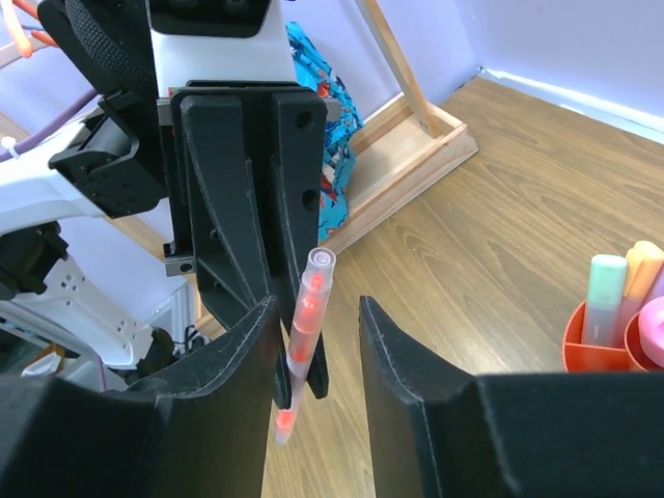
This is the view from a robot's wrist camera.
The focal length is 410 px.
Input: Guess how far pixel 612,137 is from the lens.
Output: I'd estimate 54.6cm.
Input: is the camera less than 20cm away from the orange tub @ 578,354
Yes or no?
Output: No.
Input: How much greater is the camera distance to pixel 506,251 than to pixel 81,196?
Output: Estimated 24.1cm.
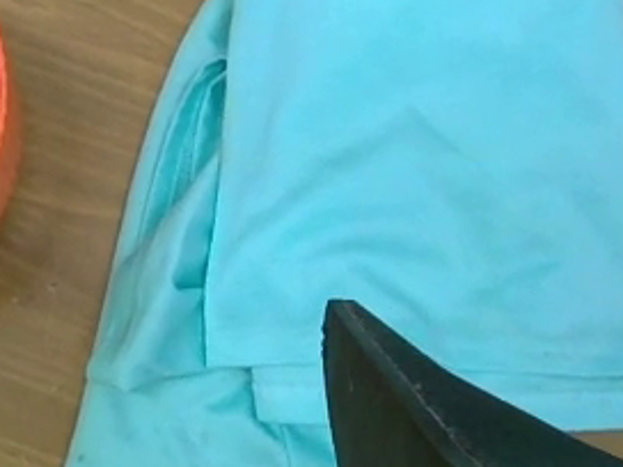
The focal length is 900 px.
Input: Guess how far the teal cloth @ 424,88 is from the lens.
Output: I'd estimate 39.3cm.
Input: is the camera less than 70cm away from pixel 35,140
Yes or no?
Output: Yes.
